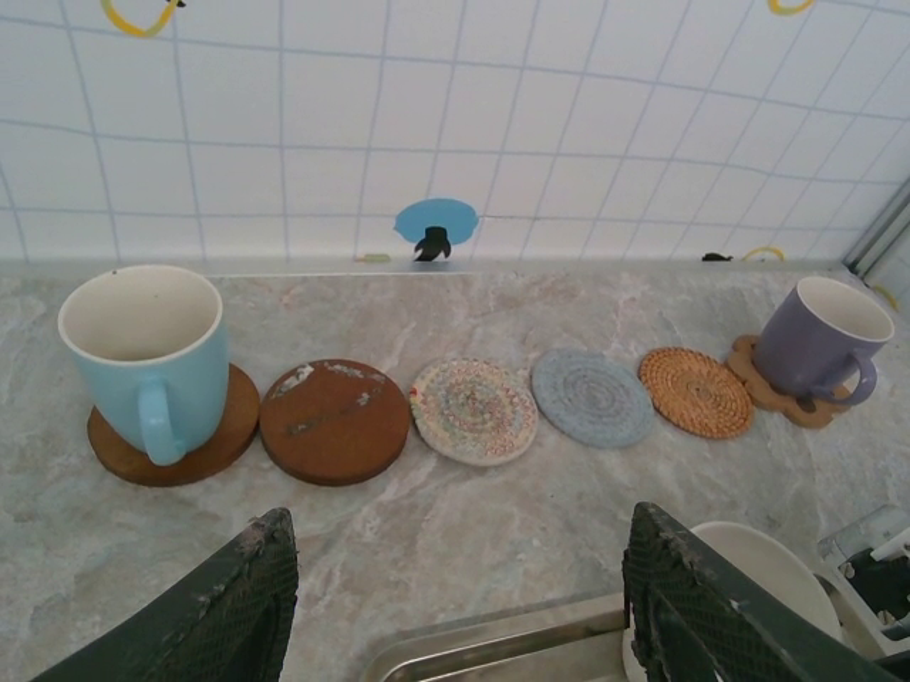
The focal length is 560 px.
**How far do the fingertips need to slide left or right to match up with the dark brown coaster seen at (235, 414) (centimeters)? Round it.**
left 16

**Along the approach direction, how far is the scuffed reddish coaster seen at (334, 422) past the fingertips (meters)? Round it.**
0.26

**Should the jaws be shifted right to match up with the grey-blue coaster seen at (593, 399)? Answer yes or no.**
yes

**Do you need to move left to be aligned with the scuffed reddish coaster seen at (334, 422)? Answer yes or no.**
yes

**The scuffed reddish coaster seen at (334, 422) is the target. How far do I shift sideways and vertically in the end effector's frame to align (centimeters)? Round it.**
left 9 / down 17

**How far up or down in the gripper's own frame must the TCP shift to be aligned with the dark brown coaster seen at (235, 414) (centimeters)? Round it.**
down 15

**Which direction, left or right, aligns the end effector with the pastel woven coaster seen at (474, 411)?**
right

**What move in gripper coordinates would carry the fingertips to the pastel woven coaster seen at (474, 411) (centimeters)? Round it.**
right 1 / down 18 / forward 30

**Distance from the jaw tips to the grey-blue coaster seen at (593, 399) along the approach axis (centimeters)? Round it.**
33

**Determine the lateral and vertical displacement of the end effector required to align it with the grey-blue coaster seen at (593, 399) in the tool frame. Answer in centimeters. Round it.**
right 12 / down 19

